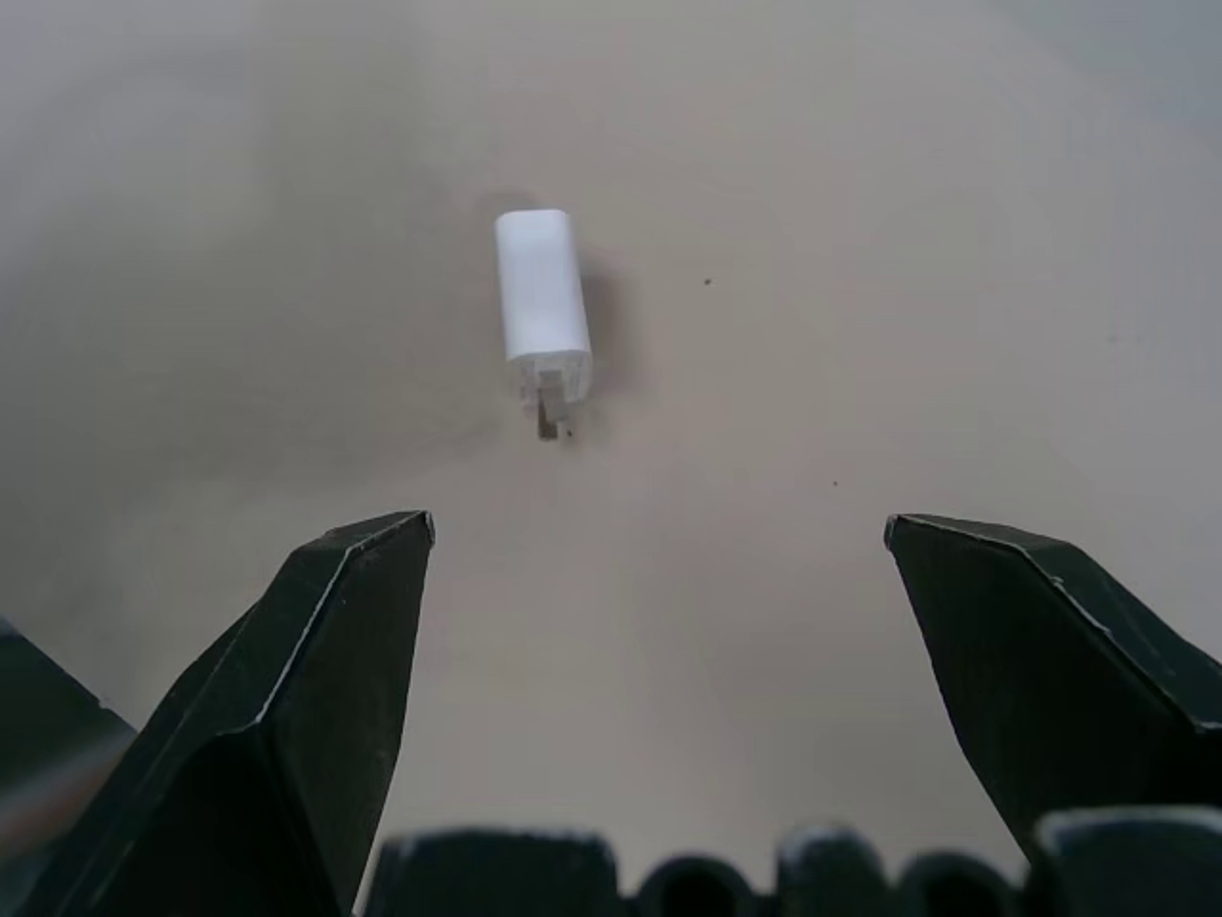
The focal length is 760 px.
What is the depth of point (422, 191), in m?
0.26
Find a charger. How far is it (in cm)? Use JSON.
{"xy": [541, 308], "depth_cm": 21.4}
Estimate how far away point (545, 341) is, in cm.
21.1
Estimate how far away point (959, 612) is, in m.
0.09
